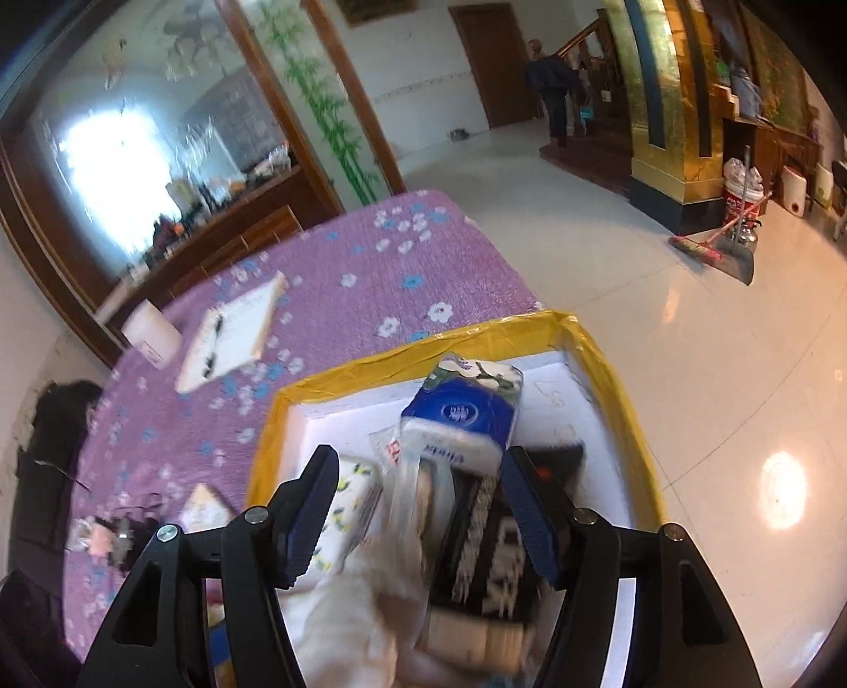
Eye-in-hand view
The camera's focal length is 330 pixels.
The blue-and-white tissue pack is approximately 2.1 inches in width.
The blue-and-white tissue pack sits 6.2 inches from the camera.
